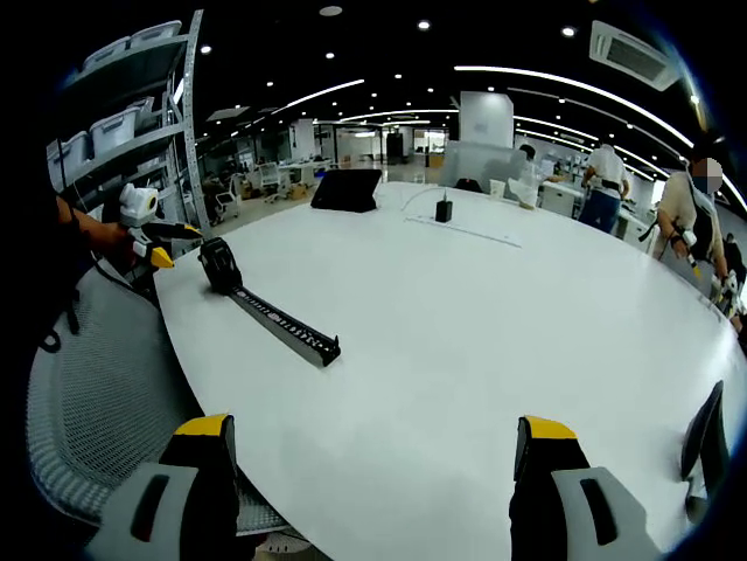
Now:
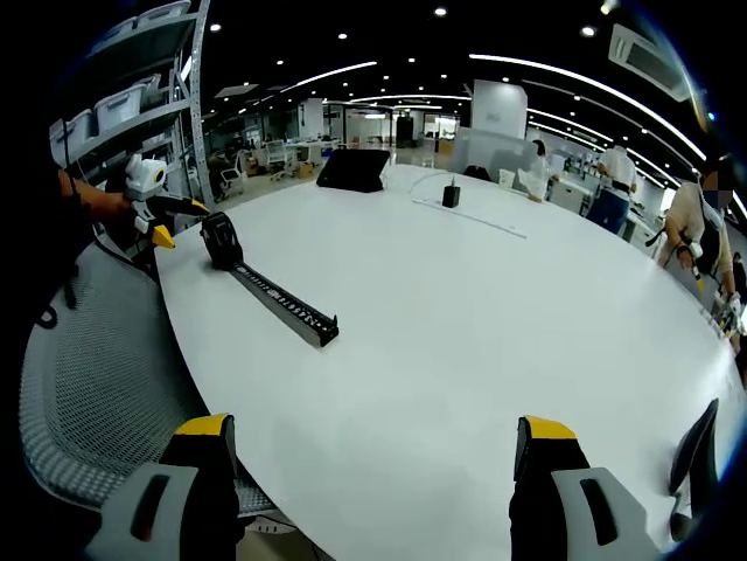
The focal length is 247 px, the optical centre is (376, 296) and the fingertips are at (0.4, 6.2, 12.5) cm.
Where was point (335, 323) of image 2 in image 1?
[337, 343]
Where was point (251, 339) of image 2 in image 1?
[254, 361]
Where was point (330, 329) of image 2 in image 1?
[332, 349]
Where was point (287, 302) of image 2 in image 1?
[288, 324]
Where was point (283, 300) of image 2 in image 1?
[283, 323]
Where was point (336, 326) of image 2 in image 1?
[338, 346]
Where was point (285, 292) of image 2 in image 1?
[285, 315]
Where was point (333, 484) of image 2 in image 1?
[339, 495]
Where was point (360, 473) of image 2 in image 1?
[365, 484]
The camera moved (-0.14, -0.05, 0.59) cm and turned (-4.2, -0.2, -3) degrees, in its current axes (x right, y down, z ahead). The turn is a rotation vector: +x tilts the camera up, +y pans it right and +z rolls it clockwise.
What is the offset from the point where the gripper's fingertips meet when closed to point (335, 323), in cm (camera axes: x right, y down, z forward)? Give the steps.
In image 1: (337, 343)
Lens distortion: small
Corrected for the turn = (337, 343) rotated by (4.2, 0.2, 3) degrees = (336, 322)
Parallax in x = 336 - 335 = 1 px, too small to triangulate
Depth by eye ≈ 23.6 cm
Right of the camera = (x - centre x) · depth / focal length = (335 - 376) · 23.6 / 247 = -3.9 cm
Down from the camera = (y - centre y) · depth / focal length = (323 - 296) · 23.6 / 247 = 2.6 cm
Offset = (right, down, depth) - fingertips = (-3.9, 2.6, 23.6) - (0.4, 6.2, 12.5) = (-4.3, -3.6, 11.1) cm
Would closing now pinch that exact spot? no
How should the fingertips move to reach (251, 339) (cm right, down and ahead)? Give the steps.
In image 1: (254, 361)
Lens distortion: too large to triangulate
Depth by eye ≈ 23.4 cm
Right of the camera ≈ -13.1 cm
Down from the camera ≈ 4.5 cm
Offset = (right, down, depth) - fingertips = (-13.1, 4.5, 23.4) - (0.4, 6.2, 12.5) = (-13.5, -1.7, 10.9) cm
Would closing now pinch that exact spot? no
